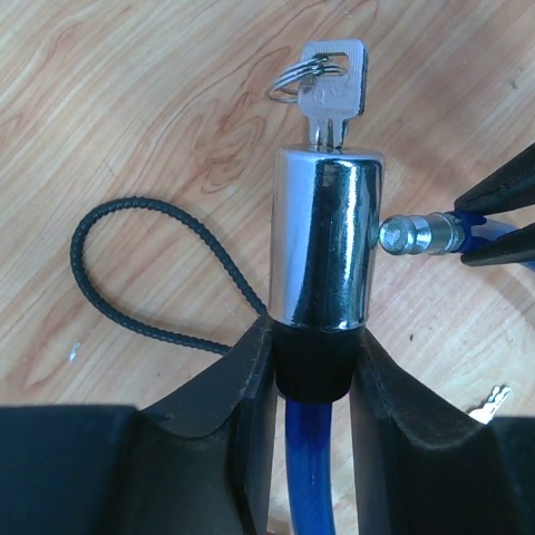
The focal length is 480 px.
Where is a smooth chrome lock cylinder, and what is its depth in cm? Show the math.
Position in the image: (328, 183)
Edges: (316, 329), (331, 151)
Size in the image = √((331 − 316)² + (329 − 151)²) = 179 px
Physical size ≈ 3.9 cm
Distance from the camera = focal length × physical size ÷ size in the image = 480 × 3.9 ÷ 179 = 10.5 cm
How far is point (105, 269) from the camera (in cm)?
23.0
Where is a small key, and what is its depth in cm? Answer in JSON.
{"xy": [331, 95], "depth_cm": 10.5}
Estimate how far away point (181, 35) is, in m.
0.23
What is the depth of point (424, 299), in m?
0.26
